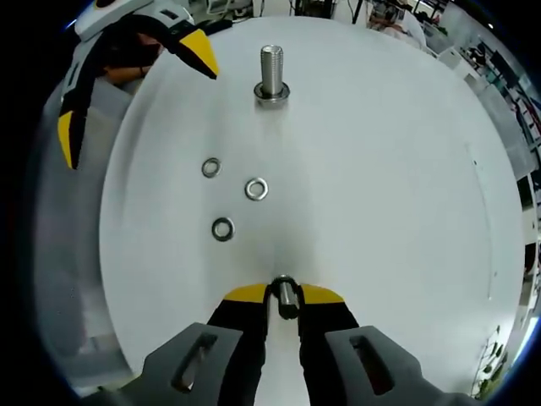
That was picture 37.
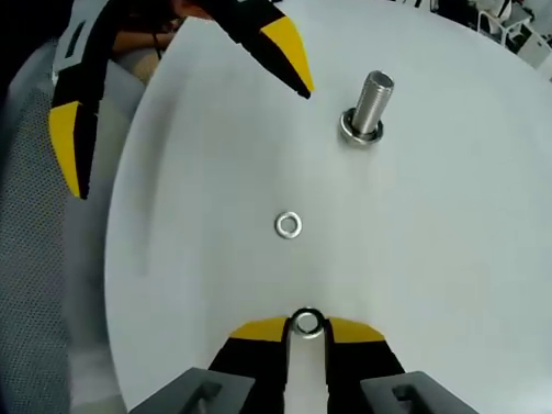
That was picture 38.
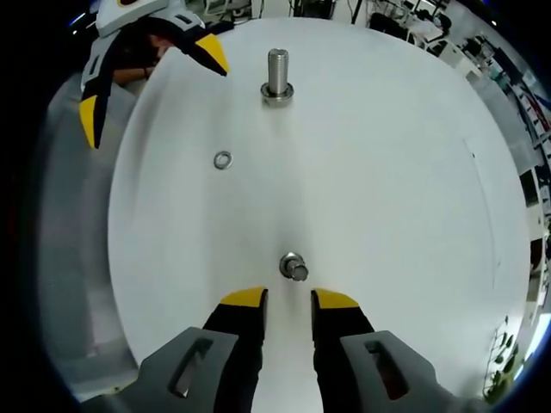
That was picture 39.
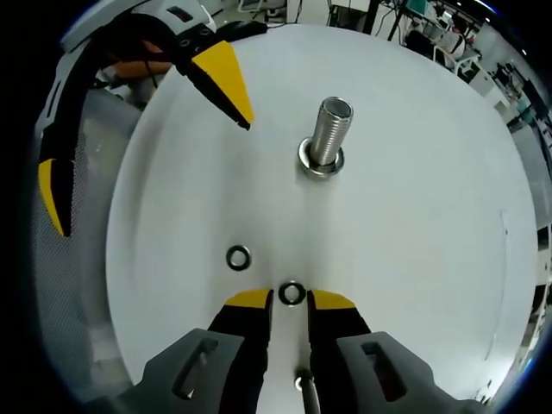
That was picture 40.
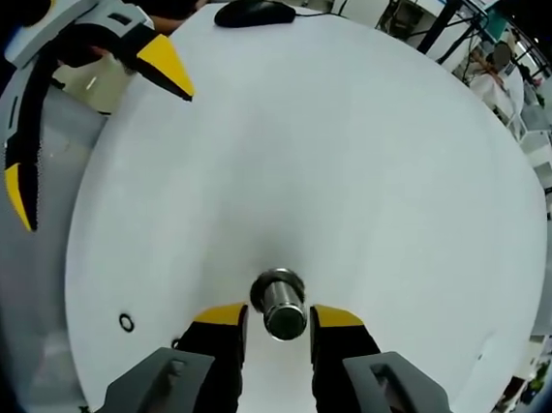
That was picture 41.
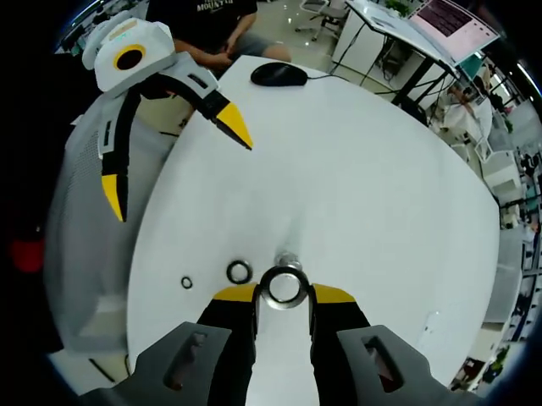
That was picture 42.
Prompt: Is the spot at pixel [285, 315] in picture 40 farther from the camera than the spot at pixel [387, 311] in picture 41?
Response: no

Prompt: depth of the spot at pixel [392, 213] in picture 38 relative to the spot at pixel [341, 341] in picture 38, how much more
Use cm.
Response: 8.3

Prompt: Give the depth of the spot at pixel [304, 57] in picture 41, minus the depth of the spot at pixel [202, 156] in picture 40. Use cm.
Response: 3.4

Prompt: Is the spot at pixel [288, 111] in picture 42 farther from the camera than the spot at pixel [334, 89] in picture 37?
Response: yes

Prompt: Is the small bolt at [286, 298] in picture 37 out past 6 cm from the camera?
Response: yes

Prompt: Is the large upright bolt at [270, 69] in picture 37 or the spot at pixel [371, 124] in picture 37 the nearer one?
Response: large upright bolt at [270, 69] in picture 37

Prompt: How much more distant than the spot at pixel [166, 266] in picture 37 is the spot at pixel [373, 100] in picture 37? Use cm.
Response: 4.6

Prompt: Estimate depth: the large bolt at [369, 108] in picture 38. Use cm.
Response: 14.1

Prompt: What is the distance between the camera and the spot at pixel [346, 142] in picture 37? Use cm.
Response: 15.7

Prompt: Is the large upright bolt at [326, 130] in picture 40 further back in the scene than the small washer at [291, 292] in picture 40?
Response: no

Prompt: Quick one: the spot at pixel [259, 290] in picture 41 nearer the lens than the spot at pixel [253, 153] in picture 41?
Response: yes

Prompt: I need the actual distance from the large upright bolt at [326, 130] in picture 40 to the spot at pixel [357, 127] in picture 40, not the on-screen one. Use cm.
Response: 9.0

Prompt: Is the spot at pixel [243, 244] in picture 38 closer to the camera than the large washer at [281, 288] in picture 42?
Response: yes

